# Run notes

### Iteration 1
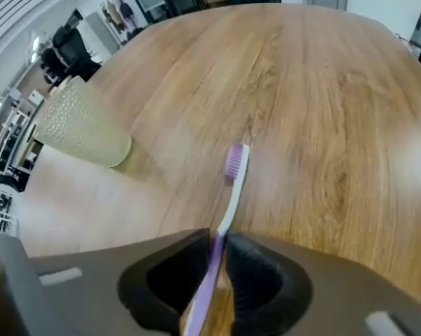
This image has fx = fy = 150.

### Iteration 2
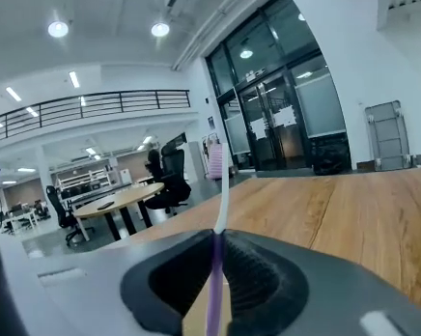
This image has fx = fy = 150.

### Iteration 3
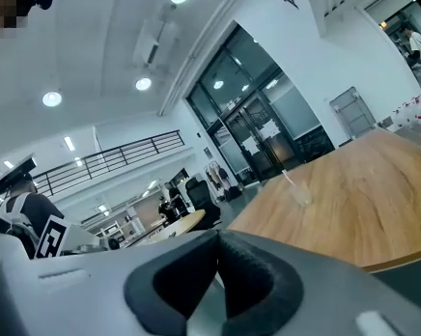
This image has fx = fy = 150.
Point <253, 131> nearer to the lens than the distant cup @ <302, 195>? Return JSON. {"estimate": false}
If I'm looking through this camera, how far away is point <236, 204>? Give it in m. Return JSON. {"estimate_m": 3.953}
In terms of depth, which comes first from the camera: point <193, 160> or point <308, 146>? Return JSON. {"estimate": "point <308, 146>"}
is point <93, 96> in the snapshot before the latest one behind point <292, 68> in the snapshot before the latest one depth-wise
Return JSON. {"estimate": true}
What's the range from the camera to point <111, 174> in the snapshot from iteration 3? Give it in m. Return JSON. {"estimate_m": 3.687}
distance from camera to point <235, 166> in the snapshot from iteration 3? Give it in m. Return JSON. {"estimate_m": 5.162}
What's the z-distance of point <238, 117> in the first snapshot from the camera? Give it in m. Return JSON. {"estimate_m": 0.120}
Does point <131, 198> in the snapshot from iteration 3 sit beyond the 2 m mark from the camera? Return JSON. {"estimate": true}
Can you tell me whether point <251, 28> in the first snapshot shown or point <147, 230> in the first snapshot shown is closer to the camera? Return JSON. {"estimate": "point <147, 230> in the first snapshot shown"}
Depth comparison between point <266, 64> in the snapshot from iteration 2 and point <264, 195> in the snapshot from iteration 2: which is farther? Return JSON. {"estimate": "point <266, 64> in the snapshot from iteration 2"}
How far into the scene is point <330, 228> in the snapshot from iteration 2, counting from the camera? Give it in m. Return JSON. {"estimate_m": 0.225}
